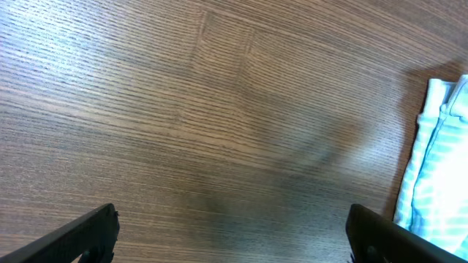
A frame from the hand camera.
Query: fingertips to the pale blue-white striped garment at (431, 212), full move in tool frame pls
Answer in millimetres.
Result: Right 206 mm, down 111 mm, forward 112 mm.
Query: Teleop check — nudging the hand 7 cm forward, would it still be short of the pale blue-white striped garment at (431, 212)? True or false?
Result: True.
